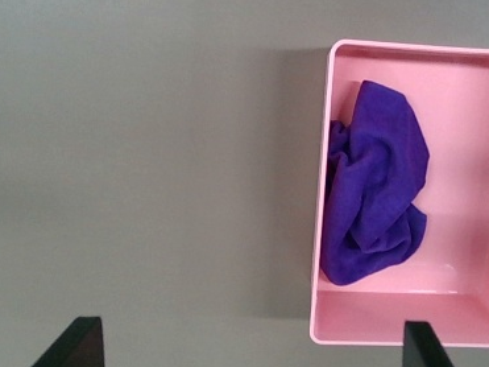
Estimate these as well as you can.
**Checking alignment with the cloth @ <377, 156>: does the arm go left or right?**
Right.

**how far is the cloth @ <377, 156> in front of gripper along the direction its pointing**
Around 39.7 centimetres.

